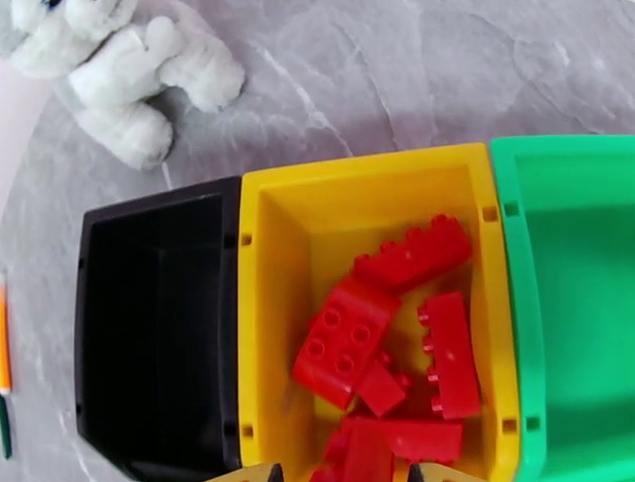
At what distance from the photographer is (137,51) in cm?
25.3

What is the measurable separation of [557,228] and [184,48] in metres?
0.280

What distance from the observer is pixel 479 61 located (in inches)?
10.83

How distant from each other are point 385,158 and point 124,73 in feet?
0.645

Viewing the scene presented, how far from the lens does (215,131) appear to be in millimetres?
329

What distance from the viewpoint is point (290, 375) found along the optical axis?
0.709ft

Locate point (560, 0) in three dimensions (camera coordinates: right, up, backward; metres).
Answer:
(0.197, 0.206, -0.268)

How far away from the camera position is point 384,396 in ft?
0.670

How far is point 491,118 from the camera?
10.32 inches

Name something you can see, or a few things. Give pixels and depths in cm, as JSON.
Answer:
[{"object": "black bin", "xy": [153, 221], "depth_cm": 24.8}, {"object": "yellow bin", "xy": [362, 165], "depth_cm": 19.7}, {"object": "plush", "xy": [108, 49], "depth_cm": 24.3}, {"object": "green bin", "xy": [595, 145], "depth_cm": 16.2}]

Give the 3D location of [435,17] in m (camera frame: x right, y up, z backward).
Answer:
(0.090, 0.179, -0.296)

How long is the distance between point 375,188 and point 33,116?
0.501m

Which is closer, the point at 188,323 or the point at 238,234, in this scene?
the point at 238,234

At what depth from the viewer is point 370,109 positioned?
0.291 meters

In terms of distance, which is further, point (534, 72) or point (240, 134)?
point (240, 134)

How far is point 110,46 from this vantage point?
0.242 metres

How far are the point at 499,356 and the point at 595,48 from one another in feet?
0.853

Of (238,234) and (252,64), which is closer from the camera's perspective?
(238,234)
